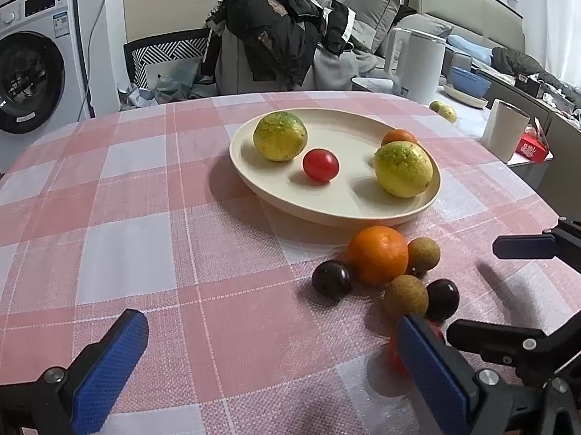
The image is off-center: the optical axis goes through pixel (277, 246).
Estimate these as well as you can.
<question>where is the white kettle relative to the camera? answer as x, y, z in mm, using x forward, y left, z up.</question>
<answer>(669, -438, 509)</answer>
